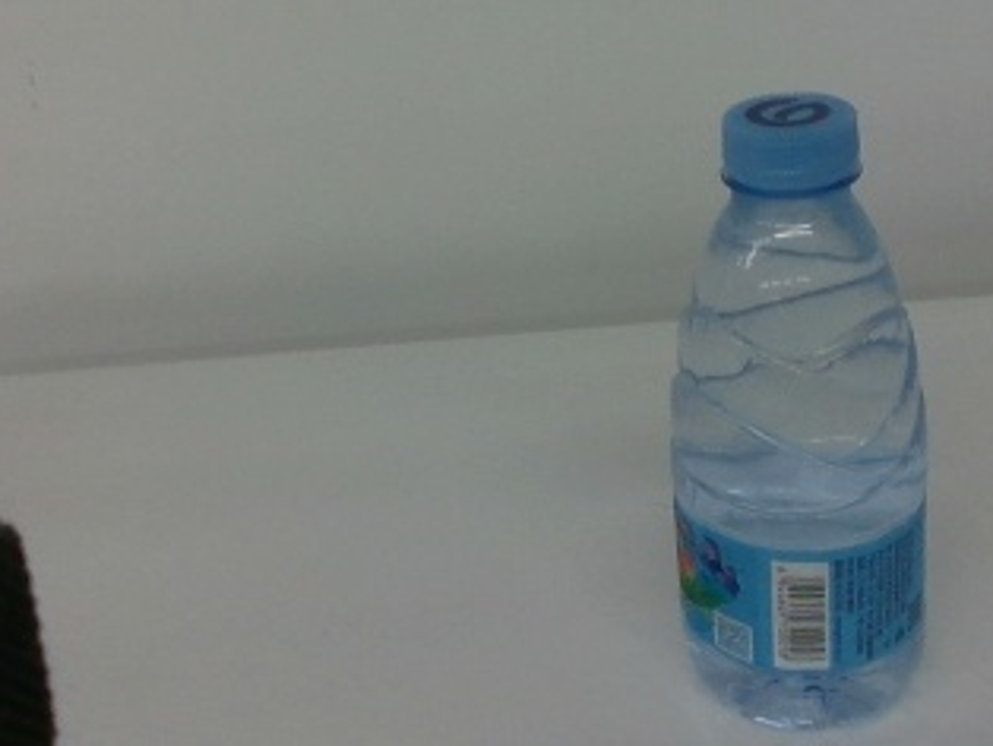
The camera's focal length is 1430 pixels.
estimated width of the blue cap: 3.0 cm
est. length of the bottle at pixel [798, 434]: 16.1 cm
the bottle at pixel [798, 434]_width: 5.9 cm
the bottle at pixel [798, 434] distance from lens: 33.1 cm
